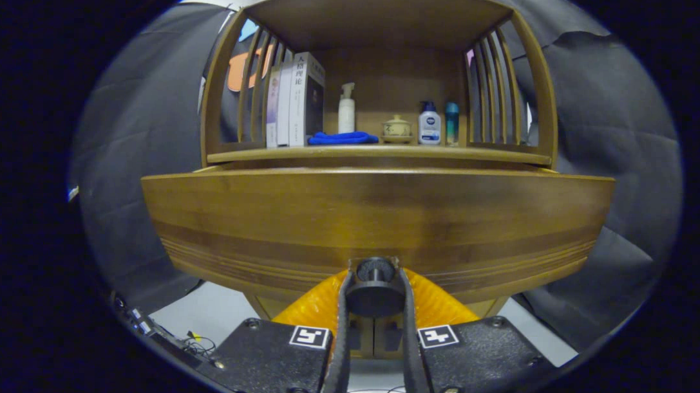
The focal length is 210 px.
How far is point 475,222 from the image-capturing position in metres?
0.13

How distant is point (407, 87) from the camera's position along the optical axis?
0.56 meters

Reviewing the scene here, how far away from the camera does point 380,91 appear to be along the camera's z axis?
0.58 metres

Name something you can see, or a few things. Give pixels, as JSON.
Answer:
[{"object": "shelf", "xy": [379, 152]}]

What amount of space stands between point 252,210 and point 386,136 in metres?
0.50

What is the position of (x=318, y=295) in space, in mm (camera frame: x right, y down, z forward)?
(-21, 67, 108)

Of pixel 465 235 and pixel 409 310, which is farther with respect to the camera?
pixel 465 235

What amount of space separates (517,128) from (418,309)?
1.287ft

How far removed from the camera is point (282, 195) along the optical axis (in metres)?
0.14

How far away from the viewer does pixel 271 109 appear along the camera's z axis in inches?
17.22

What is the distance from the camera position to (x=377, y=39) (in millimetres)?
432

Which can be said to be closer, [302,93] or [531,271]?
[531,271]

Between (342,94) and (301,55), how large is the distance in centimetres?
21.8

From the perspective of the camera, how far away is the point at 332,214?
142 millimetres

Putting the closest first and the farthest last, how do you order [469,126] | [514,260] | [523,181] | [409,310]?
1. [409,310]
2. [523,181]
3. [514,260]
4. [469,126]

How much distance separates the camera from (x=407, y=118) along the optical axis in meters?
0.60

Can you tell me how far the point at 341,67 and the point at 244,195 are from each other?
646 millimetres

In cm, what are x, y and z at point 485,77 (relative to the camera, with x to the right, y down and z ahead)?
(33.4, -35.4, 35.6)
